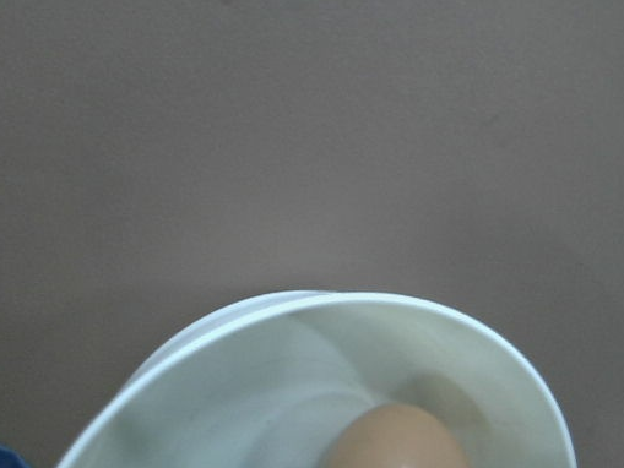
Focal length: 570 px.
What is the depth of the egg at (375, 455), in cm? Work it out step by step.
Actual size: about 3.9 cm
Edges: (324, 455), (464, 455)
Size in the image = 464 - 324 = 140 px
Distance = focal length * actual size / size in the image = 570 * 3.9 / 140 = 15.9 cm
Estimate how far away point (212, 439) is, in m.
0.157
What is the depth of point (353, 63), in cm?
15.4
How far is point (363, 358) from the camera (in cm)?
16.6
